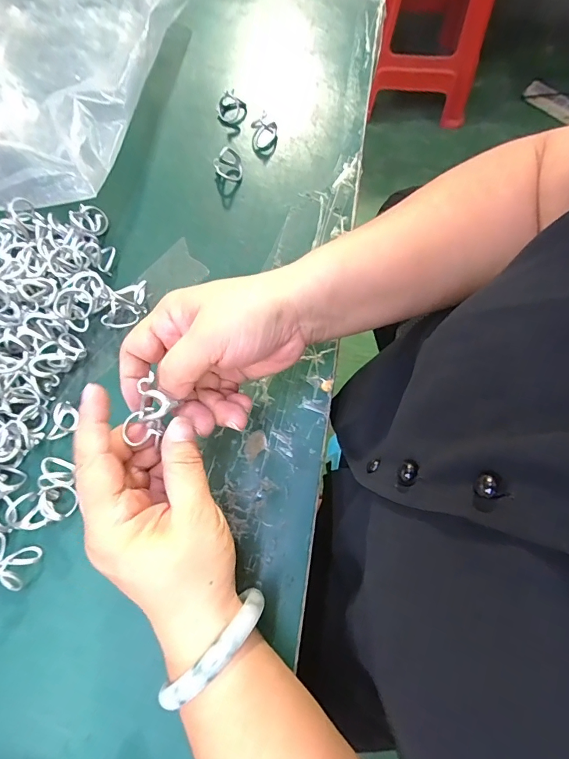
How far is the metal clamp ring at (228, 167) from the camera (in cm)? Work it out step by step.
Edge pixels: (228, 146), (228, 181)
Actual span ≈ 3.1 cm
Span in the image = 181 - 146 = 35 px
Focal length ≈ 410 px
Depth = focal length * actual span / span in the image = 410 * 3.1 / 35 = 36.3 cm
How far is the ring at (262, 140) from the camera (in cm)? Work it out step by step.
Edge pixels: (263, 116), (265, 158)
Actual span ≈ 4.0 cm
Span in the image = sqrt((265 - 263)^2 + (158 - 116)^2) = 42 px
Depth = focal length * actual span / span in the image = 410 * 4.0 / 42 = 39.0 cm
